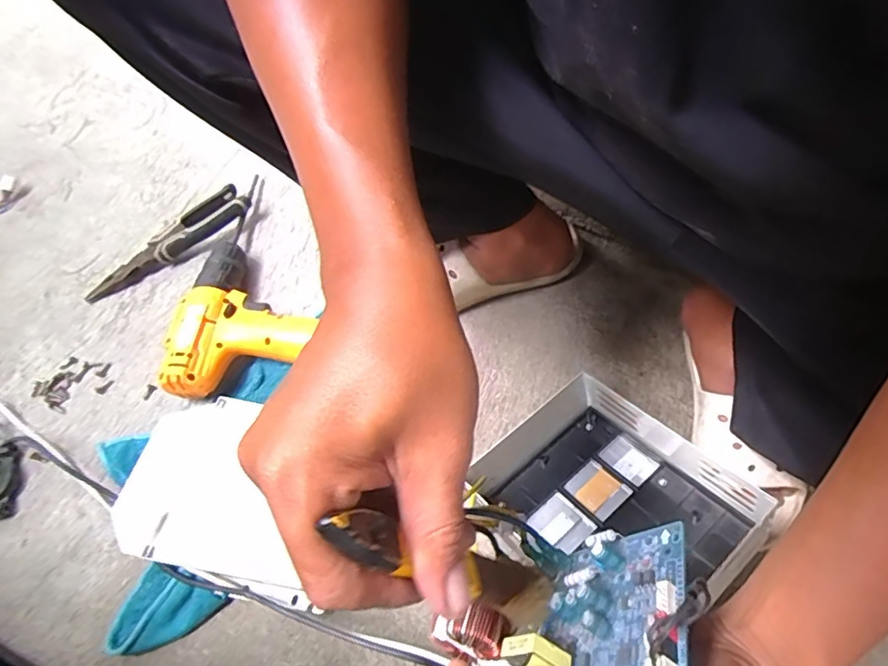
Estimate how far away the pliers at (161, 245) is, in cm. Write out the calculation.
Opposite edges: (86, 302), (245, 195)
Actual span across the view: about 22.0 cm
Span in the image = sqrt((245 - 86)^2 + (302 - 195)^2) = 192 px
Focal length: about 540 px
Depth = focal length * actual span / span in the image = 540 * 22.0 / 192 = 61.9 cm
